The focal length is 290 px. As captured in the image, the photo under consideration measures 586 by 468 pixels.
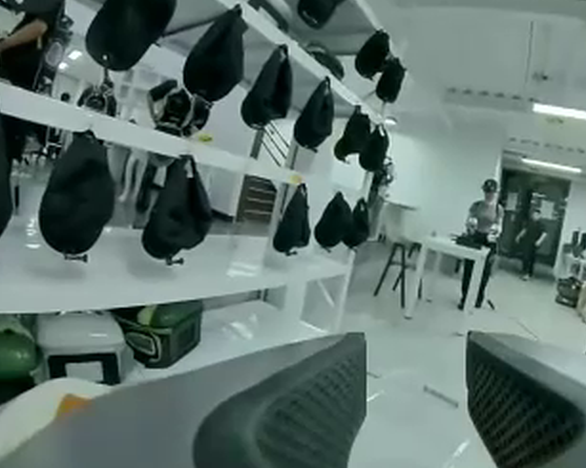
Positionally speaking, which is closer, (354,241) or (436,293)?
(354,241)

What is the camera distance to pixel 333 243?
1371 millimetres

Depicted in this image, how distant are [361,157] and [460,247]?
1381 mm

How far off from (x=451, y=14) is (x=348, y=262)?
2.249 m

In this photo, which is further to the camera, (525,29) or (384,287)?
(384,287)

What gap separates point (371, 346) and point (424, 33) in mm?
3009

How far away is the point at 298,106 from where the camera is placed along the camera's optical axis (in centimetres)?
175.9

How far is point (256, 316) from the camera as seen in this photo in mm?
1816

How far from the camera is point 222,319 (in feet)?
5.539

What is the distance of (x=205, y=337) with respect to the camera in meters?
1.484

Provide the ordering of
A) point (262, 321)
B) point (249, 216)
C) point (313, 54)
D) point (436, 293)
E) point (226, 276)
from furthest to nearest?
1. point (249, 216)
2. point (436, 293)
3. point (262, 321)
4. point (313, 54)
5. point (226, 276)

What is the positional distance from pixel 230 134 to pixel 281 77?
327.1 cm

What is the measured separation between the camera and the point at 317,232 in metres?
1.369

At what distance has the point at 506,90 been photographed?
106.55 inches

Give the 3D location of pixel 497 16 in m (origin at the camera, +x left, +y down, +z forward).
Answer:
(-1.480, -1.778, 1.518)

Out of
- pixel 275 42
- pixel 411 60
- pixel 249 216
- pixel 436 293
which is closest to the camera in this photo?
pixel 275 42

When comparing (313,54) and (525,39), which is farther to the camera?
(525,39)

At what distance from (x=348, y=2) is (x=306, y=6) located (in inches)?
13.70

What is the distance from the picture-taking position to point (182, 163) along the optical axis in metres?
0.776

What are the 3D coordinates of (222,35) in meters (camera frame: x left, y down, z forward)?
(0.219, -0.495, 0.695)

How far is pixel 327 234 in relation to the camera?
4.373 feet

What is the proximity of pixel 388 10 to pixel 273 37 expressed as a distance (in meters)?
2.026

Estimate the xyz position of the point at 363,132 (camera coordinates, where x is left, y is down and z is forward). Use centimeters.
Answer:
(-29.3, -45.0, 122.3)
